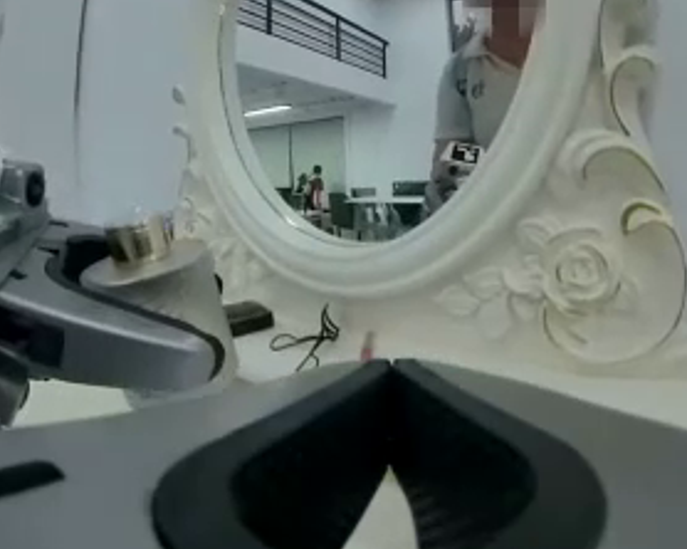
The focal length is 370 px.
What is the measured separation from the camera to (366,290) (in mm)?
382

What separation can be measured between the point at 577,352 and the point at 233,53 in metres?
0.568

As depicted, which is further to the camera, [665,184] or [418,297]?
[418,297]

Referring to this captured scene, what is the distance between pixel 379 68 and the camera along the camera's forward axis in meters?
0.361

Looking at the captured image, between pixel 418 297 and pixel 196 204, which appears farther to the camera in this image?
pixel 196 204

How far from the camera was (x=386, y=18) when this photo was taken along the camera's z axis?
13.33 inches

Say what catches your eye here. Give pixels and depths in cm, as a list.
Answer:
- jar (139, 248): 17.0 cm

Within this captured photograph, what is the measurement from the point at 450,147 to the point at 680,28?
0.734ft

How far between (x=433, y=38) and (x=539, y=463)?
1.221ft

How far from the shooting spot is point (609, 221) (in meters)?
0.242

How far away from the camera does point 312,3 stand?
1.283ft

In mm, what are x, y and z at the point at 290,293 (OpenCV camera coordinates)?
(-64, 23, 460)

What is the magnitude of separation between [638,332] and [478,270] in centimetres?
14.3

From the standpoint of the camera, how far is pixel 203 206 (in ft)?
1.746

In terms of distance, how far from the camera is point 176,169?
61.7 centimetres

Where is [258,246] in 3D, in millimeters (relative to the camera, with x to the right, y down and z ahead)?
(-107, -34, 468)

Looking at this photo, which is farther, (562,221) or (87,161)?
(87,161)

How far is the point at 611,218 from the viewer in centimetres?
24.0
